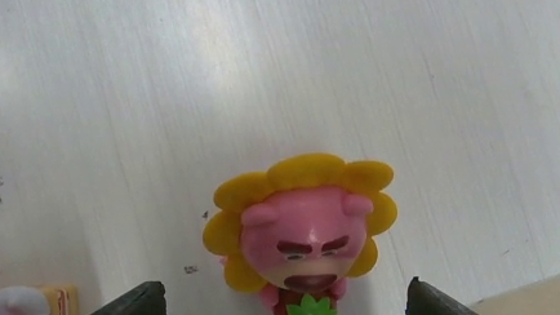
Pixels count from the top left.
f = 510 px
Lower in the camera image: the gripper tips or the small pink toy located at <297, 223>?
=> the gripper tips
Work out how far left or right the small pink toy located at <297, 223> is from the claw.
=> 0.3 centimeters to the right
